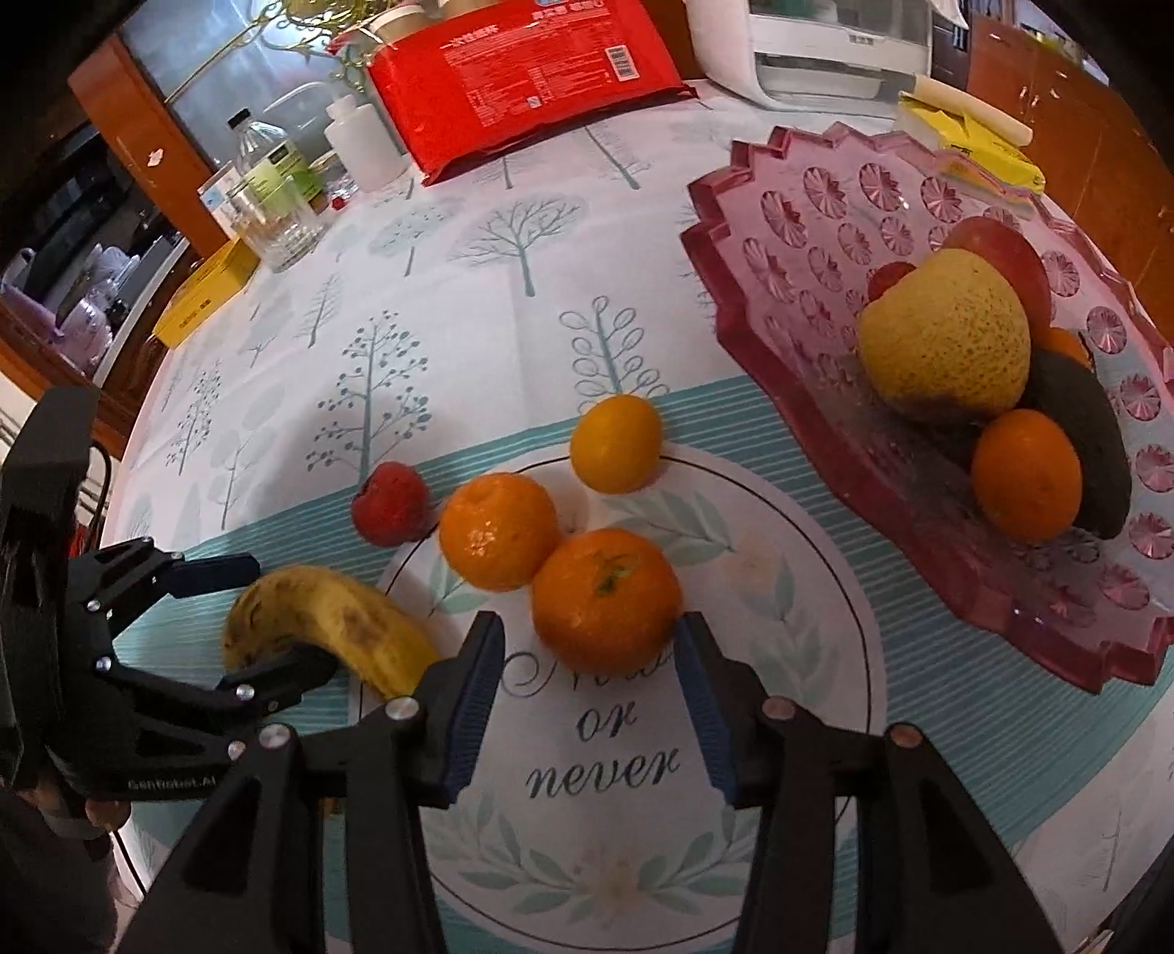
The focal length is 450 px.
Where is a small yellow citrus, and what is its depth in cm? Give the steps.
Position in the image: (615, 442)
Edge pixels: (616, 395), (616, 494)
Size in pixels = 494 - 395 = 99 px
Actual size ~ 3.4 cm
Depth = focal length * actual size / size in pixels = 450 * 3.4 / 99 = 15.5 cm
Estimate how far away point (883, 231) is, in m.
0.163
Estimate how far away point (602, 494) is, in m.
0.168
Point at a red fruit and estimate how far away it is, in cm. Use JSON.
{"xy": [389, 503], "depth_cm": 15.7}
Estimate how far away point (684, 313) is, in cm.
19.5
